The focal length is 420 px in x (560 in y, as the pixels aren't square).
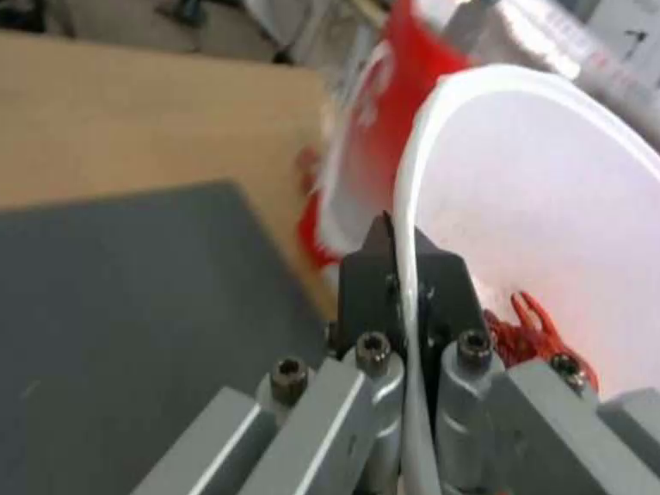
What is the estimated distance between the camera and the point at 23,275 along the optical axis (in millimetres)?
381

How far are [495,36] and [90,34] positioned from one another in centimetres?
230.2

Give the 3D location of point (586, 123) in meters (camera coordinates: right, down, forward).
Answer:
(0.121, -0.044, 0.188)

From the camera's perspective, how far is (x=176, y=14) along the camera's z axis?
272.2 cm

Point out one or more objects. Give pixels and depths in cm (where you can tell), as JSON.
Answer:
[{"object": "bowl", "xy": [582, 226], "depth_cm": 20.8}, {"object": "shells", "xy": [530, 335]}]

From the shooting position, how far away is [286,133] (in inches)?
29.04

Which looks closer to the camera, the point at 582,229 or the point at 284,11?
the point at 582,229

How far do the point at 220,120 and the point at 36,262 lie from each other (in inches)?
13.23

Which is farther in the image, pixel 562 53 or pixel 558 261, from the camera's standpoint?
pixel 562 53

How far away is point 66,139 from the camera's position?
0.500 m

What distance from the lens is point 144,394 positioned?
0.365m

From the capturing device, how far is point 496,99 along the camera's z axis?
0.175 meters

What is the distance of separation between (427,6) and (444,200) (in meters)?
0.304

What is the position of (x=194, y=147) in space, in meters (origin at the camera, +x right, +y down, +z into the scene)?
(-0.188, -0.105, 0.598)

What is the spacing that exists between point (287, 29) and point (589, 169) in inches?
73.30

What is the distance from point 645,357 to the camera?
0.683 ft

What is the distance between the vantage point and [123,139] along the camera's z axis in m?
0.543

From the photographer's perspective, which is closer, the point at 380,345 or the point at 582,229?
the point at 380,345
